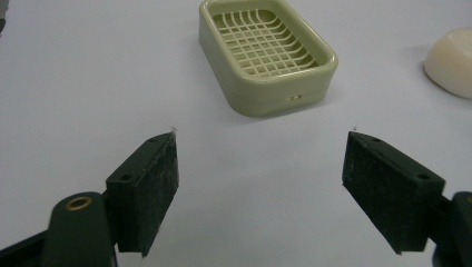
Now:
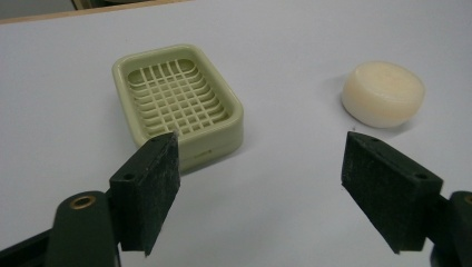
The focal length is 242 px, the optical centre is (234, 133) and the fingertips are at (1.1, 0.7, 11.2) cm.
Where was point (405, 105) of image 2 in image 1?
out of view
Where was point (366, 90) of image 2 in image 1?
[462, 55]
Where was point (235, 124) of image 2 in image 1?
[328, 71]
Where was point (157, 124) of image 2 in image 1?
[246, 66]
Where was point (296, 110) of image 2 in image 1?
[375, 73]
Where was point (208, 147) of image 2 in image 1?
[298, 92]
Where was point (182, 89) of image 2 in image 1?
[265, 37]
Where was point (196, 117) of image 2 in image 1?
[283, 63]
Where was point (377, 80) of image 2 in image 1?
out of view
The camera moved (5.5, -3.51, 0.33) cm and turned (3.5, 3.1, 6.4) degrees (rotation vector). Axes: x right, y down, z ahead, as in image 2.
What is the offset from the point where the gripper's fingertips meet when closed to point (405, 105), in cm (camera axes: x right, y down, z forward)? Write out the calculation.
In image 1: out of view, so can't triangulate
Depth by eye ~ 20.2 cm
Right of the camera = (x - centre x) * depth / focal length = (405 - 234) * 20.2 / 242 = 14.3 cm
Down from the camera = (y - centre y) * depth / focal length = (105 - 133) * 20.2 / 242 = -2.3 cm
Offset = (right, down, depth) - fingertips = (14.3, -2.3, 20.2) - (1.1, 0.7, 11.2) = (13.2, -3.0, 9.0) cm
Would closing now pinch that exact spot? no
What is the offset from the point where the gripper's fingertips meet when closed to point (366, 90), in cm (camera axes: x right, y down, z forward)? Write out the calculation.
In image 1: (462, 55)
Lens distortion: small
Without the rotation = (462, 55) rotated by (-3.5, -3.1, -6.4) degrees = (426, 52)
Shift in x = 426 - 366 = 60 px
Pixels from centre = 426 - 234 = 192 px
Depth = (focal length * move right - pixels from centre * move ahead) / shift = (242 * 5.5 - 192 * 0.33) / 60 = (1331 - 63.36) / 60 = 1267.64 / 60 = 21.1 cm
Right of the camera = (x - centre x) * depth / focal length = (366 - 234) * 21.1 / 242 = 11.5 cm
Down from the camera = (y - centre y) * depth / focal length = (90 - 133) * 21.1 / 242 = -3.7 cm
Offset = (right, down, depth) - fingertips = (11.5, -3.7, 21.1) - (1.1, 0.7, 11.2) = (10.4, -4.4, 9.9) cm
Would closing now pinch that exact spot? no
